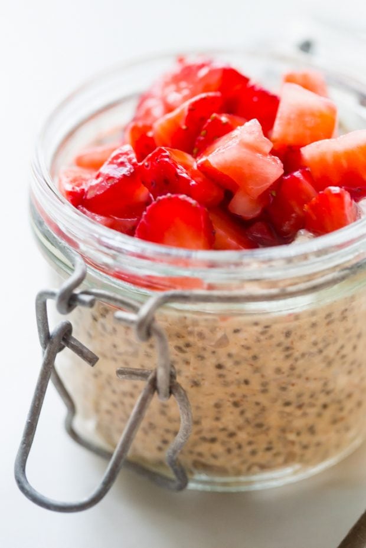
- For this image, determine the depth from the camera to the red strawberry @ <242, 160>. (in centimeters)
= 23.7
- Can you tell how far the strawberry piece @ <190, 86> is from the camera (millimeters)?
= 276
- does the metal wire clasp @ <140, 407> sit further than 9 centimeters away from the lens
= yes
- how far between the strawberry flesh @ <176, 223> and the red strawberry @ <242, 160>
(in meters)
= 0.021
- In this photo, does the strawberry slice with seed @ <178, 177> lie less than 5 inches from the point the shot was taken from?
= no
